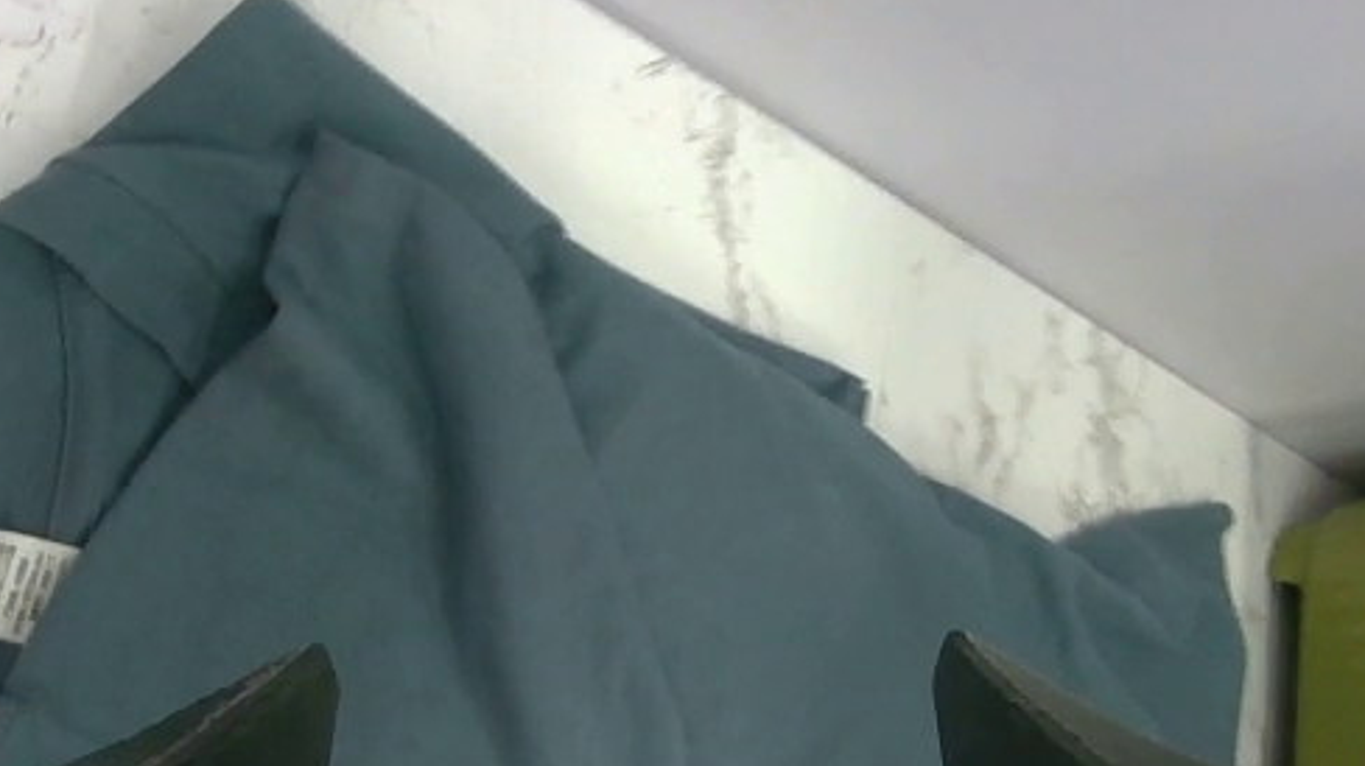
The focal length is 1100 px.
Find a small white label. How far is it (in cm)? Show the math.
Location: (20, 571)
Edges: (2, 641), (35, 537)
Span in pixels = sqrt((35 - 2)^2 + (641 - 537)^2) = 109 px
True span: about 2.6 cm
Distance from the camera = focal length * true span / span in pixels = 1100 * 2.6 / 109 = 26.2 cm
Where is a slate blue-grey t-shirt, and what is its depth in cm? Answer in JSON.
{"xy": [320, 389], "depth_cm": 31.3}
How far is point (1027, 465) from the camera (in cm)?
51.8
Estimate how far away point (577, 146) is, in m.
0.378
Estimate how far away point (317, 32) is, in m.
0.295
